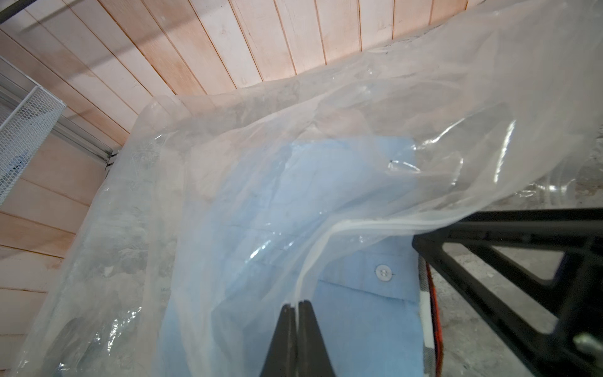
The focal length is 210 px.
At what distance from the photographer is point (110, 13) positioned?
366mm

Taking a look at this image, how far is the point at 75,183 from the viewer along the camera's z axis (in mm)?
524

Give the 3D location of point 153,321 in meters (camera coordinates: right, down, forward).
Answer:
(-0.203, 0.171, 0.297)

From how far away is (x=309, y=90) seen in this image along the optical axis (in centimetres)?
41.8

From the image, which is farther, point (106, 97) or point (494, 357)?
point (106, 97)

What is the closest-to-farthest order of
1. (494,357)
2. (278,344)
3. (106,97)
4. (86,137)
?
(278,344), (494,357), (106,97), (86,137)

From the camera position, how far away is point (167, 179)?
42.7cm

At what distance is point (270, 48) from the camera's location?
1.415 feet

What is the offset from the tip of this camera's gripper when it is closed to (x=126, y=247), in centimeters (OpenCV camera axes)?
(-30.9, 4.3, 28.8)

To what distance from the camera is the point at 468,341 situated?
19.2 centimetres

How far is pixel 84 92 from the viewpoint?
1.526 feet

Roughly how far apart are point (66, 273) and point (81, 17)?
444 millimetres

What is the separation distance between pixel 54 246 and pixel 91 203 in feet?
0.346

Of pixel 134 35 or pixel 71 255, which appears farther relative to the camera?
pixel 71 255

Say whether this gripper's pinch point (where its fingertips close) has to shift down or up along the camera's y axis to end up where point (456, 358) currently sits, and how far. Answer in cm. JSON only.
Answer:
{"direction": "down", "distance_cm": 8.9}

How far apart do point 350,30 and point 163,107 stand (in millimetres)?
449

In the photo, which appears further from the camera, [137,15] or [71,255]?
[71,255]

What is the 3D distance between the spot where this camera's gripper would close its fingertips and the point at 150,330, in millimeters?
312

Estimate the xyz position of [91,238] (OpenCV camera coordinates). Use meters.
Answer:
(-0.416, 0.087, 0.427)

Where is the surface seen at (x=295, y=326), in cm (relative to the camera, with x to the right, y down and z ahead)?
(-0.1, 4.9, 8.1)

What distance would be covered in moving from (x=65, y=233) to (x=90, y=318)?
0.271 meters

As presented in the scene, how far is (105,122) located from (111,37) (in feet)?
0.723

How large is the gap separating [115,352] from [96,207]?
31.2 centimetres

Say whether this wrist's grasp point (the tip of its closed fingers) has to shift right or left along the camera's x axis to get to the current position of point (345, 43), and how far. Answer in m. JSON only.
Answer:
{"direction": "right", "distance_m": 0.100}

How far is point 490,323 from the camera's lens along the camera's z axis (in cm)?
9.7

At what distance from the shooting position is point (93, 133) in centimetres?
55.2

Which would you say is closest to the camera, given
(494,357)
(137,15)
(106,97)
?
(494,357)
